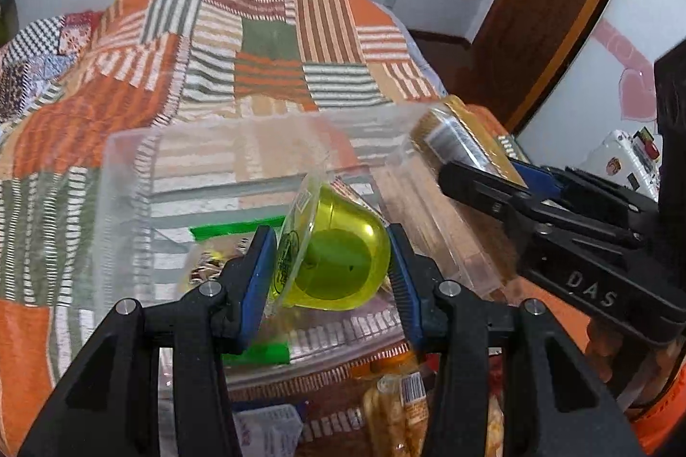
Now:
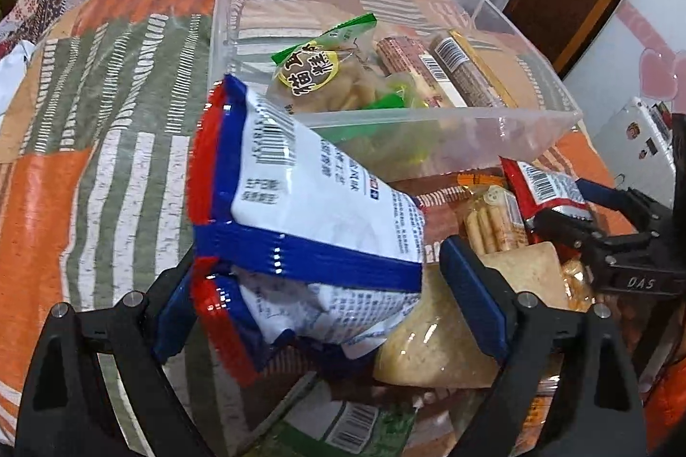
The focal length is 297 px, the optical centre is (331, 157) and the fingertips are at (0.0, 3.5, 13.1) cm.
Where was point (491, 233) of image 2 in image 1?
[380, 413]
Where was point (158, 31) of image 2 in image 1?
[80, 187]
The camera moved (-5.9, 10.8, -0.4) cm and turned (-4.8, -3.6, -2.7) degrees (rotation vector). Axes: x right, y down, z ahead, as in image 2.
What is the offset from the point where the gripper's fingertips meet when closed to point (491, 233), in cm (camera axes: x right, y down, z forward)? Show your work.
Match in image 1: (380, 413)
Lens distortion: too large to triangulate
Estimated depth ≈ 14.6 cm
Right of the camera ≈ 9.0 cm
Down from the camera ≈ 4.3 cm
From the fingertips = (right, down, depth) - fingertips = (9.0, 4.3, 14.6) - (0.0, 3.5, 13.1) = (9.0, 0.8, 1.5) cm
Between the fingers? no
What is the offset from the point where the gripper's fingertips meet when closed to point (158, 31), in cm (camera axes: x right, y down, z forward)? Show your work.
Match in image 1: (80, 187)
Lens distortion: too large to triangulate
Estimated depth ≈ 20.4 cm
Right of the camera ≈ -14.7 cm
Down from the camera ≈ -10.7 cm
From the fingertips = (right, down, depth) - fingertips = (-14.7, -10.7, 20.4) - (0.0, 3.5, 13.1) = (-14.7, -14.2, 7.3) cm
Between the fingers? no
